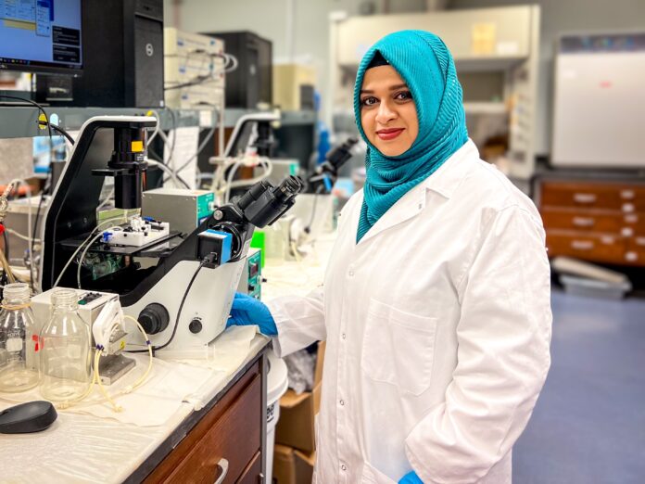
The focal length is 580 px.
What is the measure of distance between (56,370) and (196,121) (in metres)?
1.10

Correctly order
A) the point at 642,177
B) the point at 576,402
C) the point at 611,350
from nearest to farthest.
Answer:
the point at 576,402, the point at 611,350, the point at 642,177

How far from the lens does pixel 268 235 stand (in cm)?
216

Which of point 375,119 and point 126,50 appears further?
point 126,50

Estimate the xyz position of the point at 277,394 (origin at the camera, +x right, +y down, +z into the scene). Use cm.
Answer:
(-13, 44, 165)

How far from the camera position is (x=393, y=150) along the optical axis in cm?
119

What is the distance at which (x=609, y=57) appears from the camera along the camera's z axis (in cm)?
465

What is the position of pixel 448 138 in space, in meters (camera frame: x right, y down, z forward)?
(0.26, -0.21, 1.17)

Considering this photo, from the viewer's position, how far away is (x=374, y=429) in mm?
1180

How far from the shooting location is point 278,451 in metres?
1.92

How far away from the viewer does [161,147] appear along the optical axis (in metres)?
2.17

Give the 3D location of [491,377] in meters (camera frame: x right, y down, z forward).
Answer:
(0.30, 0.24, 1.02)

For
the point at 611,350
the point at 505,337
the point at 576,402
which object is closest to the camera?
the point at 505,337

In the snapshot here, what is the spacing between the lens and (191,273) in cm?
125

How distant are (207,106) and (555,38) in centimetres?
386

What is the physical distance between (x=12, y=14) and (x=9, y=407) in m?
0.92

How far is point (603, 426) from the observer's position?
2.62m

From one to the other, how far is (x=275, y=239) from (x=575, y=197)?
3.36 meters

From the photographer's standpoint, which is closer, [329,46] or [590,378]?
[590,378]

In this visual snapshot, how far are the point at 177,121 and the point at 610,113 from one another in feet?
13.1

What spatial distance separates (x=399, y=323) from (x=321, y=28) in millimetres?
5135

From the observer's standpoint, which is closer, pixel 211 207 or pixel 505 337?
pixel 505 337

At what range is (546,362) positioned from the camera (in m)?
1.05
